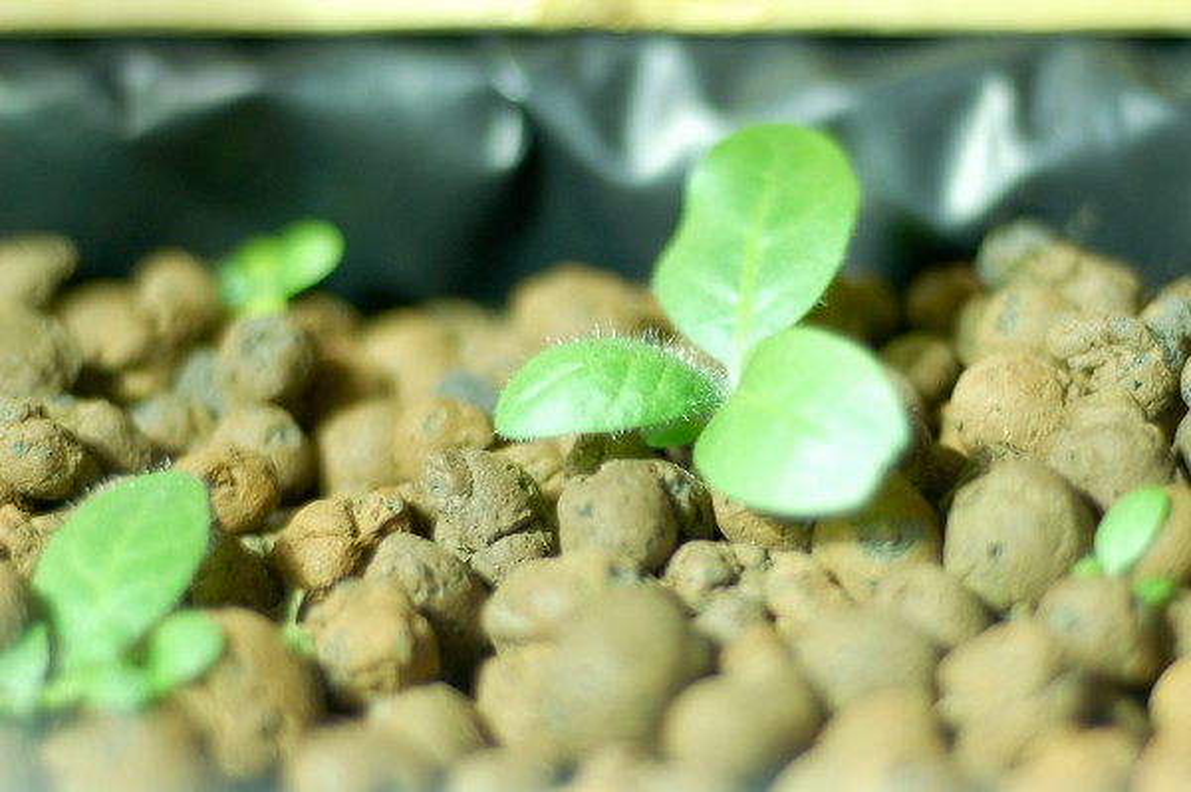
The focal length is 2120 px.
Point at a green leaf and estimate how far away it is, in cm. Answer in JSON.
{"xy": [757, 237], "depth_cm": 19.9}
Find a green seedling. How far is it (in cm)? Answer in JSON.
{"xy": [753, 336], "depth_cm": 19.6}
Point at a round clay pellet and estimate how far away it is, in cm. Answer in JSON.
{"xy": [1015, 532], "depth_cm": 17.1}
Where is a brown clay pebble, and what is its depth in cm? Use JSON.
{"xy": [618, 669], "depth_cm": 15.8}
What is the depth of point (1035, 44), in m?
0.237
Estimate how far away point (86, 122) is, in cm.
24.1
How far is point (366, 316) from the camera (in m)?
0.260
